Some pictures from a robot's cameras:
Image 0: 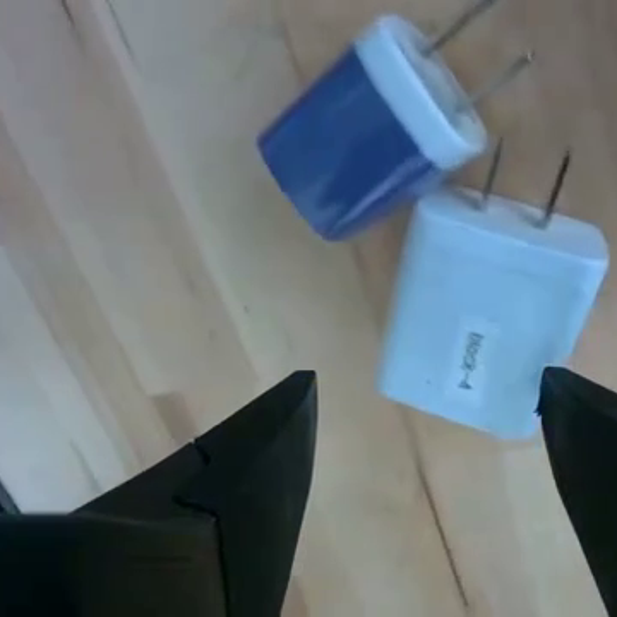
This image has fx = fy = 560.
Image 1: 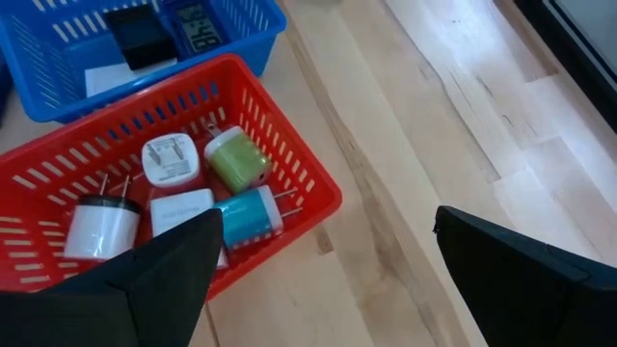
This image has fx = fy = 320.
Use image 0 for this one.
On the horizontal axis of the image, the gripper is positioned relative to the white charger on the left.
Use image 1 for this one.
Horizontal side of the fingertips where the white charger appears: left
